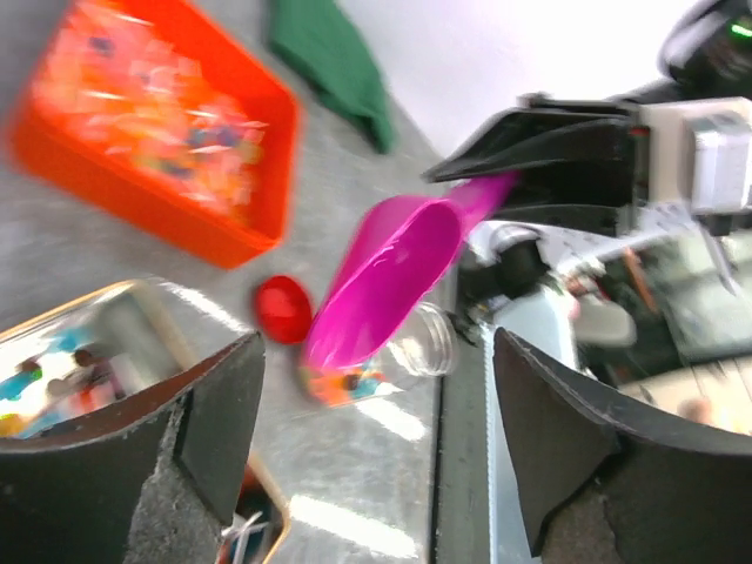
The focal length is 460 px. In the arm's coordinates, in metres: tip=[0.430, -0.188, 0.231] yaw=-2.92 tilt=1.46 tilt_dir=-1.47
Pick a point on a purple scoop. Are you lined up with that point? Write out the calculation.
Purple scoop: at (414, 240)
Spot straight below the gripper: (104, 439)
Error right in the image ≈ 0.073 m
Error up in the image ≈ 0.097 m
Image right, in the arm's axes = (cos(yaw), sin(yaw)) = (cos(-2.92), sin(-2.92)) = (-0.976, -0.220)
Image up, in the arm's axes = (-sin(yaw), cos(yaw)) = (0.220, -0.976)
Move = error right × image right + error up × image up = 0.073 × (-0.976, -0.220) + 0.097 × (0.220, -0.976) = (-0.050, -0.111) m
New position = tip + move = (0.430, -0.188) + (-0.050, -0.111) = (0.380, -0.299) m
Distance to move = √((-0.050)² + (-0.111)²) = 0.122 m
Lined up (within 0.02 m)? 0.122 ≥ 0.02, so no
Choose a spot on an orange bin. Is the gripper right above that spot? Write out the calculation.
Orange bin: at (134, 196)
Spot straight below the gripper: (104, 439)
Error right in the image ≈ -0.036 m, after correcting for the viewing angle (in raw pixels, the point is right of the landing spot)
Error up in the image ≈ 0.149 m
Image right, in the arm's axes = (cos(yaw), sin(yaw)) = (cos(-2.92), sin(-2.92)) = (-0.976, -0.220)
Image up, in the arm's axes = (-sin(yaw), cos(yaw)) = (0.220, -0.976)
Move = error right × image right + error up × image up = -0.036 × (-0.976, -0.220) + 0.149 × (0.220, -0.976) = (0.068, -0.138) m
New position = tip + move = (0.430, -0.188) + (0.068, -0.138) = (0.498, -0.326) m
Distance to move = √(0.068² + (-0.138)²) = 0.154 m
Lined up (within 0.02 m)? 0.154 ≥ 0.02, so no
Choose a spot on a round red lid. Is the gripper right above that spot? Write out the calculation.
Round red lid: at (280, 299)
Spot straight below the gripper: (104, 439)
Error right in the image ≈ 0.116 m
Error up in the image ≈ 0.144 m
Image right, in the arm's axes = (cos(yaw), sin(yaw)) = (cos(-2.92), sin(-2.92)) = (-0.976, -0.220)
Image up, in the arm's axes = (-sin(yaw), cos(yaw)) = (0.220, -0.976)
Move = error right × image right + error up × image up = 0.116 × (-0.976, -0.220) + 0.144 × (0.220, -0.976) = (-0.082, -0.166) m
New position = tip + move = (0.430, -0.188) + (-0.082, -0.166) = (0.348, -0.354) m
Distance to move = √((-0.082)² + (-0.166)²) = 0.185 m
Lined up (within 0.02 m)? 0.185 ≥ 0.02, so no
